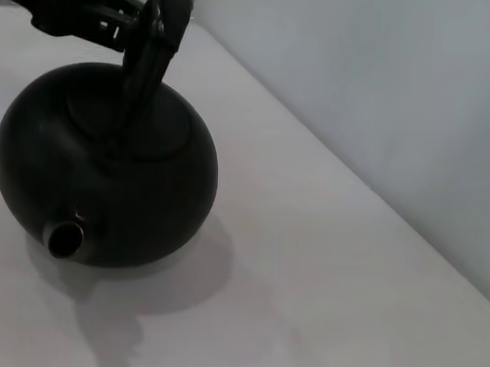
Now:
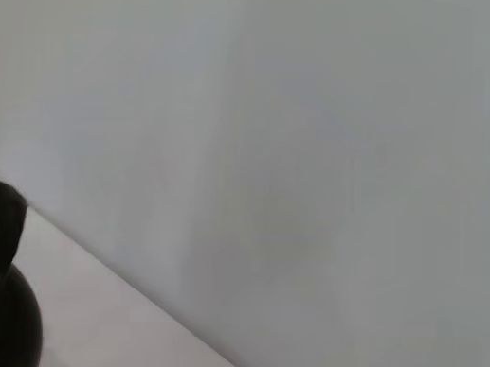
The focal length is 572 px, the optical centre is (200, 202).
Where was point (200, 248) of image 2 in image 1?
[473, 153]
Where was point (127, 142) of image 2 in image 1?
[401, 11]
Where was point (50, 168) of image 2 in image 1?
[287, 34]
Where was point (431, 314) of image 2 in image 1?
out of view
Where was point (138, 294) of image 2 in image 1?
[370, 190]
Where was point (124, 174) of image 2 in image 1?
[386, 50]
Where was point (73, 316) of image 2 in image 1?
[303, 199]
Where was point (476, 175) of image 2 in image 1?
out of view
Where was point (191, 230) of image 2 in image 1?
[467, 130]
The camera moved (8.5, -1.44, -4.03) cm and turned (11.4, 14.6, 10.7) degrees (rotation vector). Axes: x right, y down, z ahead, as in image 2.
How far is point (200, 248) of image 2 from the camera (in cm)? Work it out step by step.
Match in image 1: (473, 153)
Lens distortion: small
With the camera's turn undone = (473, 153) rotated by (-11.4, -14.6, -10.7) degrees = (308, 234)
Parallax in x = 308 − 200 = 108 px
Pixels from centre = 308 − 200 = 108 px
Depth = (focal length × move right − pixels from centre × move ahead) / parallax = (572 × 8.5 − 108 × (-4.03)) / 108 = (4862 − (-435.24)) / 108 = 5297.24 / 108 = 49.0 cm
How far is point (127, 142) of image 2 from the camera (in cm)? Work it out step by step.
Match in image 1: (401, 11)
Lens distortion: small
With the camera's turn undone = (401, 11) rotated by (-11.4, -14.6, -10.7) degrees = (218, 119)
Parallax in x = 218 − 127 = 91 px
Pixels from centre = 218 − 200 = 18 px
Depth = (focal length × move right − pixels from centre × move ahead) / parallax = (572 × 8.5 − 18 × (-4.03)) / 91 = (4862 − (-72.54)) / 91 = 4934.54 / 91 = 54.2 cm
